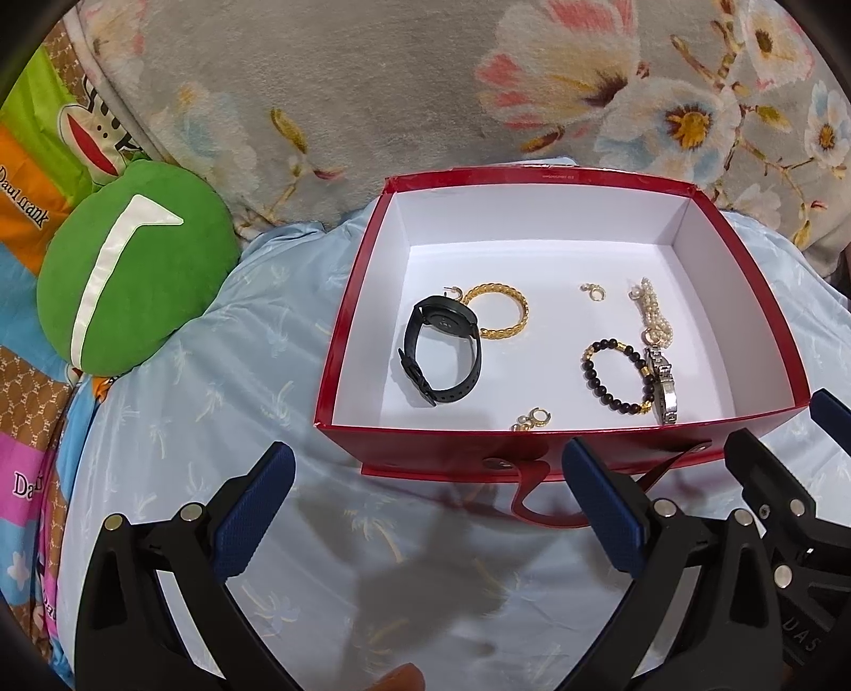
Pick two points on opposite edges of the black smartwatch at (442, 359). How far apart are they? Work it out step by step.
Physical span: about 8.1 cm
Opposite edges: (429, 296), (451, 401)
Apparent span = sqrt((451 - 429)^2 + (401 - 296)^2) = 107 px
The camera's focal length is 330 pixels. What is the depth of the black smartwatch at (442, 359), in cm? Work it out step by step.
Distance from the camera = focal length * physical span / apparent span = 330 * 8.1 / 107 = 25.0 cm
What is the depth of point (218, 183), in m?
0.363
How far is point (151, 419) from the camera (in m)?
0.275
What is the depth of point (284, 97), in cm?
25.7
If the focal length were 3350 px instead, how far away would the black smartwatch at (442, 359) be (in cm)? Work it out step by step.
Distance from the camera = focal length * physical span / apparent span = 3350 * 8.1 / 107 = 253.6 cm
